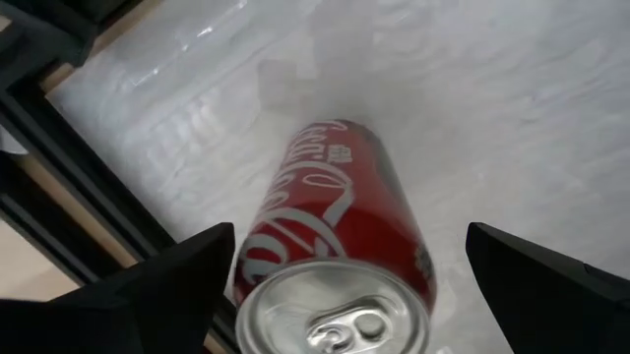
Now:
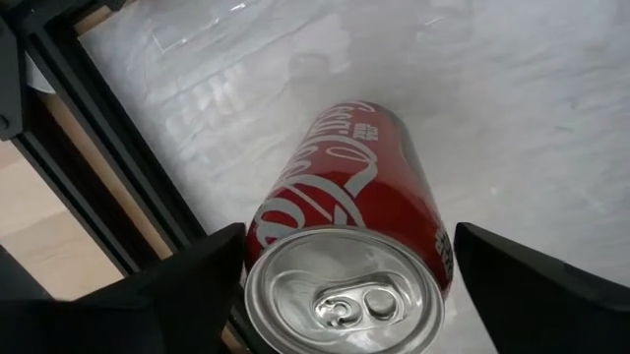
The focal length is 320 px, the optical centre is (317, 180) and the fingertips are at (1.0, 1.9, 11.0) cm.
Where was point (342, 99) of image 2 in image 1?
[316, 115]
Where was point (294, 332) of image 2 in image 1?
out of view
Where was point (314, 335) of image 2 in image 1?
out of view
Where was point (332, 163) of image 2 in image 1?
[309, 193]
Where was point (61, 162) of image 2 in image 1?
[43, 220]
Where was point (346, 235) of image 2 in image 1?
[329, 266]
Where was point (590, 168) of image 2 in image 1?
[560, 152]
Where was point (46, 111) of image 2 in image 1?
[21, 172]
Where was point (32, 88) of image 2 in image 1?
[4, 152]
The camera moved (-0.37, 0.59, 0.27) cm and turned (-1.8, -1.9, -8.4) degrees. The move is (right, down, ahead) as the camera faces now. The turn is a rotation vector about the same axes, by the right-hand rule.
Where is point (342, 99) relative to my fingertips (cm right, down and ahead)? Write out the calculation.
Match in image 1: (316, 115)
Lens distortion: small
Without the rotation = (316, 115) rotated by (1.8, 1.9, 8.4) degrees = (337, 106)
Disparity in y = 106 - 99 = 7 px, too small to triangulate
Depth ≈ 18.4 cm
Right of the camera = (x - centre x) · depth / focal length = (342 - 317) · 18.4 / 320 = 1.4 cm
Down from the camera = (y - centre y) · depth / focal length = (99 - 180) · 18.4 / 320 = -4.7 cm
Offset = (right, down, depth) - fingertips = (1.4, -4.7, 18.4) - (1.0, 1.9, 11.0) = (0.4, -6.6, 7.4) cm
Between the fingers? no
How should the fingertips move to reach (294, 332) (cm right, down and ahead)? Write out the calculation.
Match in image 1: out of view, so can't triangulate
Depth ≈ 9.1 cm
Right of the camera = (x - centre x) · depth / focal length = (294 - 317) · 9.1 / 320 = -0.7 cm
Down from the camera = (y - centre y) · depth / focal length = (332 - 180) · 9.1 / 320 = 4.3 cm
Offset = (right, down, depth) - fingertips = (-0.7, 4.3, 9.1) - (1.0, 1.9, 11.0) = (-1.7, 2.4, -1.9) cm
Between the fingers? maybe
